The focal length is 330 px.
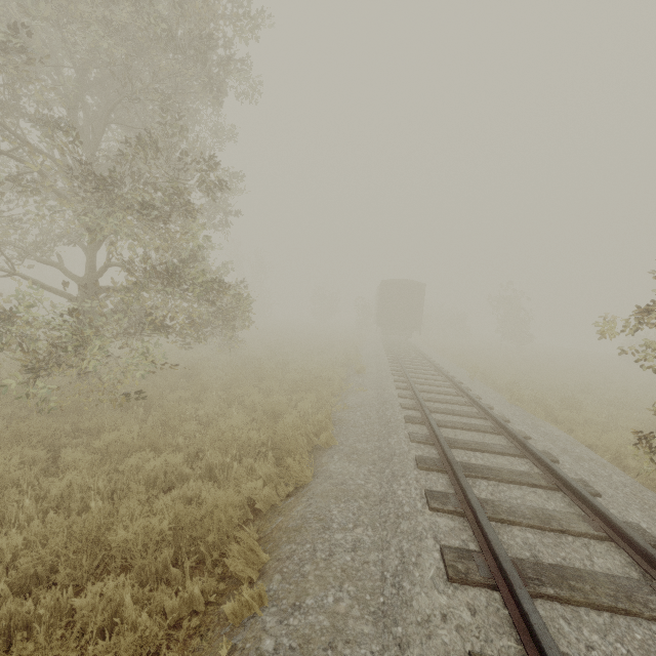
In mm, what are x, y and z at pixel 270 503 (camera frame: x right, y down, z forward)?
(-823, 2498, 4660)

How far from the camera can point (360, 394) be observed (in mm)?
9703

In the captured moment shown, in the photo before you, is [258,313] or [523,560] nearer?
[523,560]

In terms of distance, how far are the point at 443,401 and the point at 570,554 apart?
5556 mm

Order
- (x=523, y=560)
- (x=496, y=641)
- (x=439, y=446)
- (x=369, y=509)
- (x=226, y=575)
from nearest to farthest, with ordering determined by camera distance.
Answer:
(x=496, y=641) < (x=523, y=560) < (x=226, y=575) < (x=369, y=509) < (x=439, y=446)

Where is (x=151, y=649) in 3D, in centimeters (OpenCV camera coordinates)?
(-137, 249, 254)

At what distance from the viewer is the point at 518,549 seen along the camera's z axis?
11.0ft

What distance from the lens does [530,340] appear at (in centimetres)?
3238

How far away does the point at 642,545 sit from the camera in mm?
3258

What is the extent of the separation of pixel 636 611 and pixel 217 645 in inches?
134

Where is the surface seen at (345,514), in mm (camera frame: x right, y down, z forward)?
(216, 2239, 3947)

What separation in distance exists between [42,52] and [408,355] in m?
17.5

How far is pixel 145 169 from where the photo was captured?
30.7 feet

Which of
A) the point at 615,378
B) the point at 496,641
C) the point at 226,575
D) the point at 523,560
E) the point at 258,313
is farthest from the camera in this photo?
the point at 258,313

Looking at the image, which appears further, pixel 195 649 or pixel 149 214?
pixel 149 214

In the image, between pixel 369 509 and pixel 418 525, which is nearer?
pixel 418 525

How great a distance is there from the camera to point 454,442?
600 cm

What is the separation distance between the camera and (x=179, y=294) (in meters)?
6.82

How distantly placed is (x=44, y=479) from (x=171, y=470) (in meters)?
1.65

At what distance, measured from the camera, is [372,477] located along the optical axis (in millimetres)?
4887

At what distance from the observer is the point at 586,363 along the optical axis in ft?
79.9

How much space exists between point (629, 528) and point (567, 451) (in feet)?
11.4

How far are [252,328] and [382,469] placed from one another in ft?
79.4
